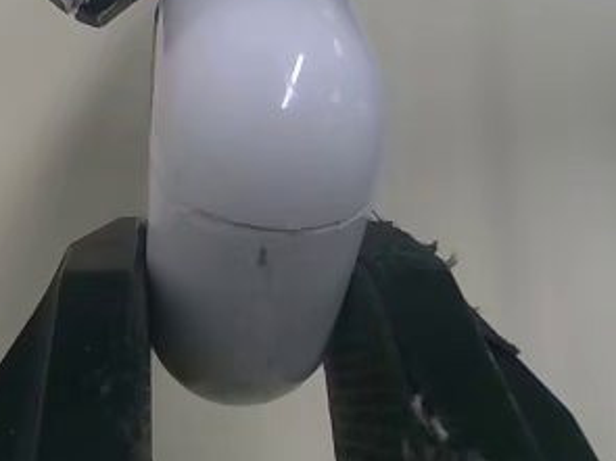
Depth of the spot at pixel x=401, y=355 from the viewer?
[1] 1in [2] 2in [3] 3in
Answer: 3
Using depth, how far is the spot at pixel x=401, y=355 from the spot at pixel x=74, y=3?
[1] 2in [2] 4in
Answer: 1
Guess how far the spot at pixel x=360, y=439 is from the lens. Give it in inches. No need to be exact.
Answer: 3in
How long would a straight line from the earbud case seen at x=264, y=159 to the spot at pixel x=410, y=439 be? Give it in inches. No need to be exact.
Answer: 1in
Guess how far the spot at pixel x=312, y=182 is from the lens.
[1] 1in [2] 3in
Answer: 2
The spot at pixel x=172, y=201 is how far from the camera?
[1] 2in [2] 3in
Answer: 2
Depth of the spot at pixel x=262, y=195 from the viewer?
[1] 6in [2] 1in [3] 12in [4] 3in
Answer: 4
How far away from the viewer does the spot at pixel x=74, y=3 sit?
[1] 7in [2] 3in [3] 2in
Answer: 2
